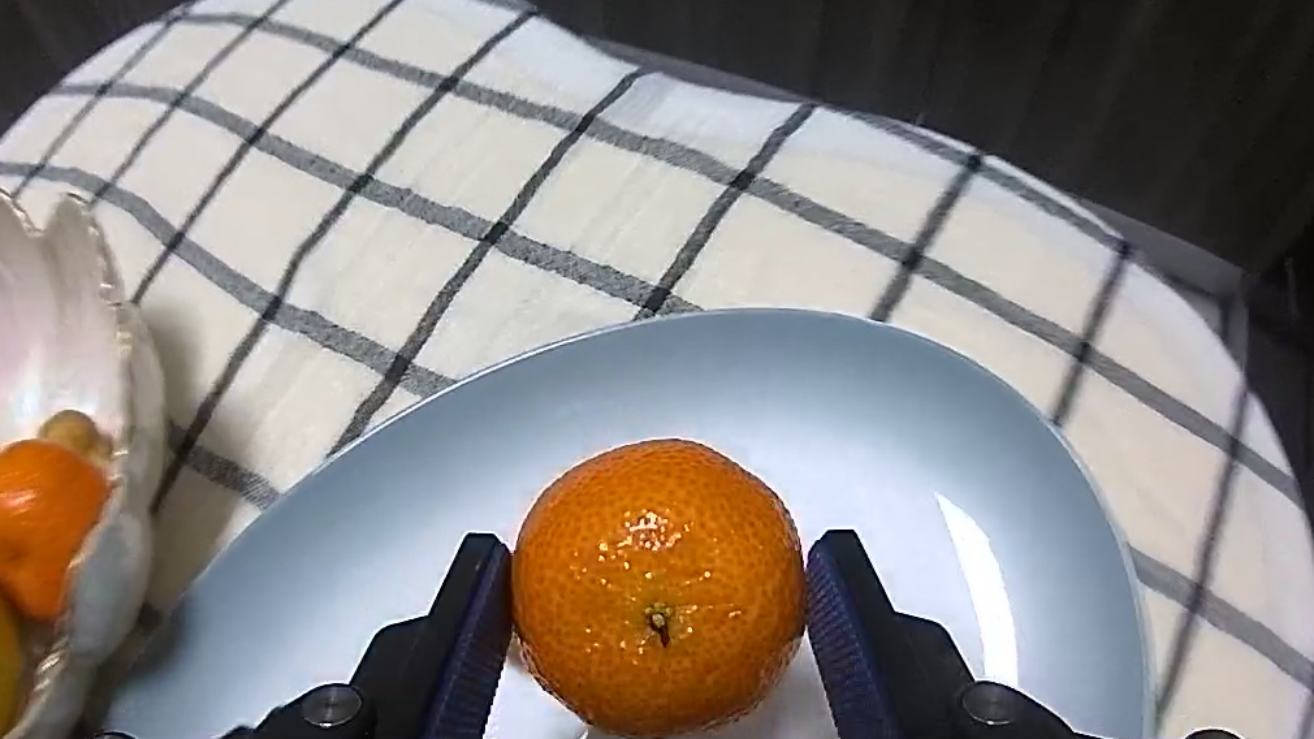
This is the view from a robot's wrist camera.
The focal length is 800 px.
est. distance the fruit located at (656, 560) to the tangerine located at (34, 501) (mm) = 148
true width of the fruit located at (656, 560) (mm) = 42
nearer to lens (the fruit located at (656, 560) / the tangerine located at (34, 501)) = fruit
